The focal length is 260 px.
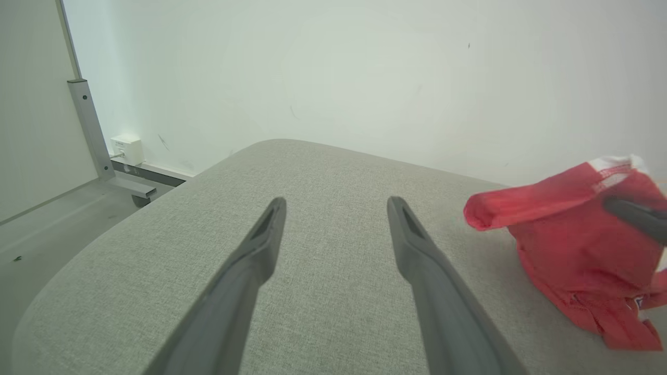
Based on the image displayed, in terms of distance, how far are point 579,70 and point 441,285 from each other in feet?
2.423

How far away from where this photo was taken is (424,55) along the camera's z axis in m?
0.578

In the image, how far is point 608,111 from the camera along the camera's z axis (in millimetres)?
535

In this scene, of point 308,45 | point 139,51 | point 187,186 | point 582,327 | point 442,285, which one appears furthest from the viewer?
point 139,51

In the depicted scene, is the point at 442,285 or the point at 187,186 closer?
the point at 442,285

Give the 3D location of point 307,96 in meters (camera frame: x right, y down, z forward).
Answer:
(-0.070, -0.271, 0.677)

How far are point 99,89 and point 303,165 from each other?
90.1cm

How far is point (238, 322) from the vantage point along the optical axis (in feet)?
0.214

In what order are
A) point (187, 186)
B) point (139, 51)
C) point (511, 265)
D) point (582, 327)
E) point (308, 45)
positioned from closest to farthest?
point (582, 327)
point (511, 265)
point (187, 186)
point (308, 45)
point (139, 51)

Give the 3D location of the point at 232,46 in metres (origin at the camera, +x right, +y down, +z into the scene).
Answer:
(-0.270, -0.406, 0.668)

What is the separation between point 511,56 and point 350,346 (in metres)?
0.666

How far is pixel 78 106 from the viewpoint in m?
0.711

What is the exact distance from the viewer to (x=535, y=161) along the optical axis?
61.7 cm

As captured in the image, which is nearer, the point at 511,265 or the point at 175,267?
the point at 175,267

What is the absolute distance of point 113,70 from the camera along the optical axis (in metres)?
0.786

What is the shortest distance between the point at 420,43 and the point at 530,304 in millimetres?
565

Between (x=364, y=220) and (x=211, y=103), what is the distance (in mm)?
668

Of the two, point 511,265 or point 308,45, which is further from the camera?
point 308,45

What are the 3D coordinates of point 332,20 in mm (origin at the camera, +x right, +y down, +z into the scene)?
(-3, -422, 592)

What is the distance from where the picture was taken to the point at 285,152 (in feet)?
1.605

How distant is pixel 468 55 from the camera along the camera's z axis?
558 mm

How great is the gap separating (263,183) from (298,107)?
0.394 m

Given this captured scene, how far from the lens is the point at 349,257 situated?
271mm
